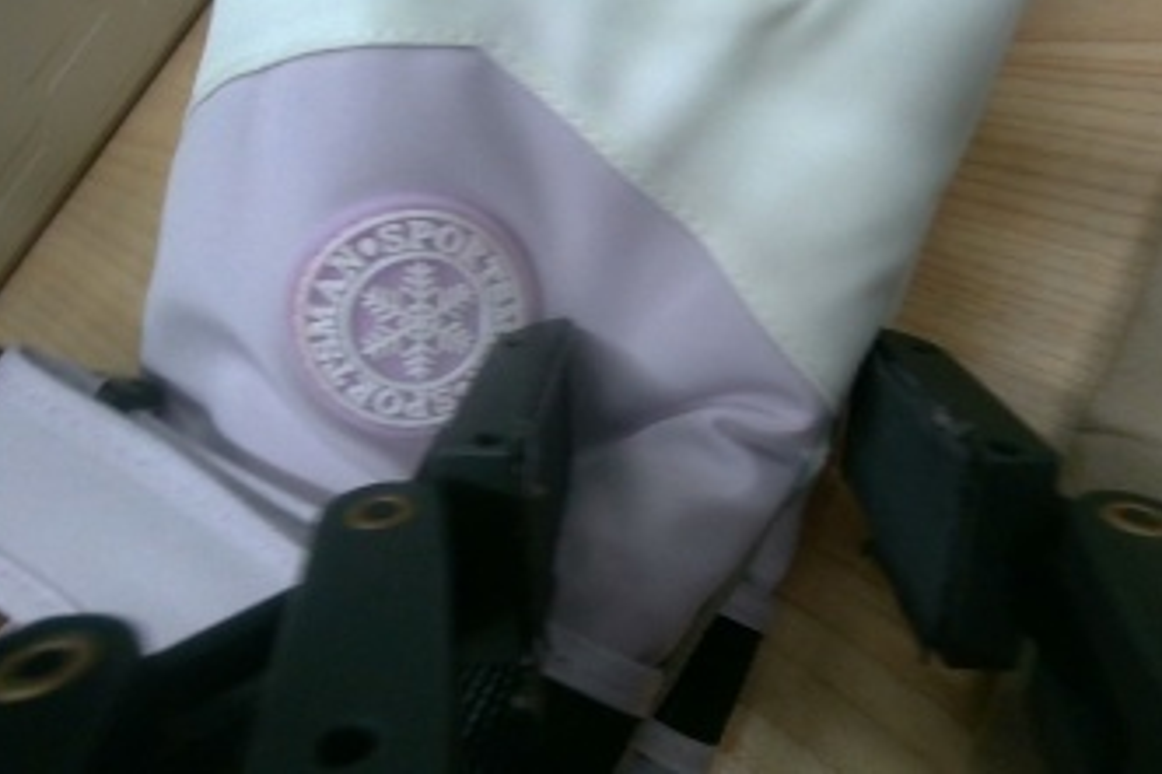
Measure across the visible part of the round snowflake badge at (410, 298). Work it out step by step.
Physical size ≈ 2.9 cm
Opposite edges: (331, 394), (475, 222)
Size in pixels = √((475 - 331)² + (394 - 222)²) = 224 px
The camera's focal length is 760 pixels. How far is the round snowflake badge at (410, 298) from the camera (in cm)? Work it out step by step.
Distance = focal length × physical size / size in pixels = 760 × 2.9 / 224 = 9.8 cm
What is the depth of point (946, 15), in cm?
8.7
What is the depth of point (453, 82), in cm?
9.4
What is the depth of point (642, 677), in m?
0.09
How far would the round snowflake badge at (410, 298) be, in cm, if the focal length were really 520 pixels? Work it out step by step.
Distance = focal length × physical size / size in pixels = 520 × 2.9 / 224 = 6.7 cm
